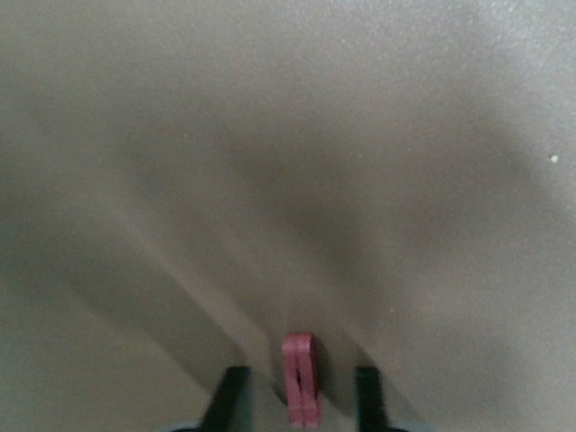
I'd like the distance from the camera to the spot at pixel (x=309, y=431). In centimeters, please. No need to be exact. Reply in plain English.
The distance from the camera to the spot at pixel (x=309, y=431) is 16 centimeters.
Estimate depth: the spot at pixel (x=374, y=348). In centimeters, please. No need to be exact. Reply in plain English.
The spot at pixel (x=374, y=348) has a depth from the camera of 15 centimeters.
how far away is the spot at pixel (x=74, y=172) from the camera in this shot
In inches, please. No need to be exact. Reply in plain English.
Seen from the camera, the spot at pixel (x=74, y=172) lies at a depth of 6 inches.
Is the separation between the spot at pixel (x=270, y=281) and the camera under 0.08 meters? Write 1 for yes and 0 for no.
0
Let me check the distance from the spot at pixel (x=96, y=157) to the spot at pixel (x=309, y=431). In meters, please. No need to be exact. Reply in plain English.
Measured point to point, the spot at pixel (x=96, y=157) and the spot at pixel (x=309, y=431) are 0.10 meters apart.
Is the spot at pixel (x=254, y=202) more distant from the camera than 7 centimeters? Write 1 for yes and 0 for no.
1
